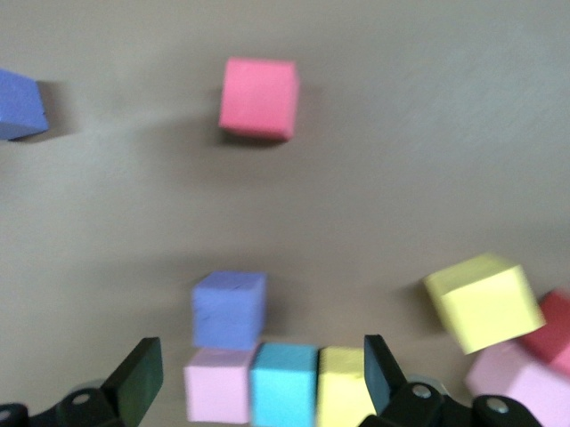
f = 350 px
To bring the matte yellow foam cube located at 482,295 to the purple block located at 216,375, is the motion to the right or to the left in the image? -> left
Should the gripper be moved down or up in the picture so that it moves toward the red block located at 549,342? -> down
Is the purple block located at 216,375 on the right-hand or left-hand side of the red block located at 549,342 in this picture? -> left
